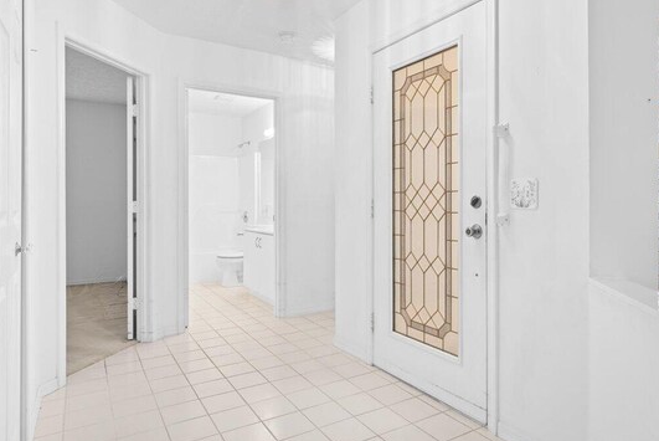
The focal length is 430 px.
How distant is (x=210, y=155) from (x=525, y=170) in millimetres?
5538

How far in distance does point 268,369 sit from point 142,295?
1.39 meters

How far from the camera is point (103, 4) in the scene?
10.3ft

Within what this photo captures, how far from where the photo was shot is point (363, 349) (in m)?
3.21

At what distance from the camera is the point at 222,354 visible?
3.40 m

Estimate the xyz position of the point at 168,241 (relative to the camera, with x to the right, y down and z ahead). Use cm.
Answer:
(-139, 18, 385)

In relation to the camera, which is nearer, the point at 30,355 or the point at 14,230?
the point at 14,230

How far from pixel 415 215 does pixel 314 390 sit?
1.25m

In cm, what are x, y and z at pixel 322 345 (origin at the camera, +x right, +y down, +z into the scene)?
(-5, 101, 356)

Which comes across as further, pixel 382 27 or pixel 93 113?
pixel 93 113

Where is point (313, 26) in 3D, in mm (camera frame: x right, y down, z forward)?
(-133, -1640, 3623)

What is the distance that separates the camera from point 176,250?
154 inches

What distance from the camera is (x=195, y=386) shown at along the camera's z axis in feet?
9.29

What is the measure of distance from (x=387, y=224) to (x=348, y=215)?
512 millimetres

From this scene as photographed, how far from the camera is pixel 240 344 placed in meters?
3.62

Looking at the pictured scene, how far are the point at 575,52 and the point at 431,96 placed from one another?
0.92 m

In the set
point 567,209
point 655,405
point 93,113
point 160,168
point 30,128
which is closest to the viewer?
point 655,405

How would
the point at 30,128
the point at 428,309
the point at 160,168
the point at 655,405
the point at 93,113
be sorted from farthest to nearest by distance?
the point at 93,113
the point at 160,168
the point at 428,309
the point at 30,128
the point at 655,405

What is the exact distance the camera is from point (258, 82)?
430 centimetres

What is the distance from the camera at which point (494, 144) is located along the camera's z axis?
2086mm

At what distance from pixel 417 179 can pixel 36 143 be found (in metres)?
2.32

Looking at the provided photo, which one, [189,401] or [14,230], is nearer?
[14,230]

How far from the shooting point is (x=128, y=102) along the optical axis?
375cm
